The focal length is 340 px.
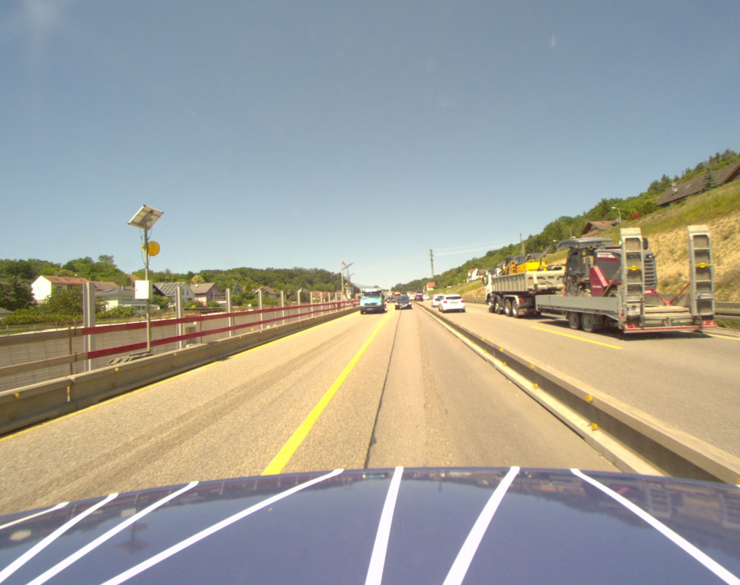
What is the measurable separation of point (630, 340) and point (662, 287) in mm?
2668

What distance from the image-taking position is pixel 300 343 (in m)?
12.9

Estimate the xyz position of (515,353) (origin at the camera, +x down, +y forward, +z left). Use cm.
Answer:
(161, 873, -389)

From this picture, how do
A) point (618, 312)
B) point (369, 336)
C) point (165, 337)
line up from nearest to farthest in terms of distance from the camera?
point (618, 312), point (369, 336), point (165, 337)

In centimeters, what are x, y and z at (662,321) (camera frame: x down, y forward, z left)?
(71, 782, -728)

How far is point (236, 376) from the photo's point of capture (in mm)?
7870

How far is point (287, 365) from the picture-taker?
352 inches

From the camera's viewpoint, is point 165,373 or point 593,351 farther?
point 593,351

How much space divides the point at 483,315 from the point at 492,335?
34.1ft

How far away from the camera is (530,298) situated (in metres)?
16.8

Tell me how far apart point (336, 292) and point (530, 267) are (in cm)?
4369

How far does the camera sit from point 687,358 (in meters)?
7.05

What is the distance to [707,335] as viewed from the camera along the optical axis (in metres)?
7.77

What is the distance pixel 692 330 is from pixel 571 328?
5426 mm

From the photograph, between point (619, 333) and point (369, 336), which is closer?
point (619, 333)

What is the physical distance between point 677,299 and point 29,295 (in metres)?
101

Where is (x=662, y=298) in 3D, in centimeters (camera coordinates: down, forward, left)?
(15, 785, -728)

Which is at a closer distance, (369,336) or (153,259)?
(153,259)

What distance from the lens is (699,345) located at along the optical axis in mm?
8283

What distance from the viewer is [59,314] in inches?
2382

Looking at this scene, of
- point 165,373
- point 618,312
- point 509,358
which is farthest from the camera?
point 618,312

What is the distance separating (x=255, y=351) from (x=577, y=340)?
10.4 meters

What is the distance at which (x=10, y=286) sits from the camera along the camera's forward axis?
243ft
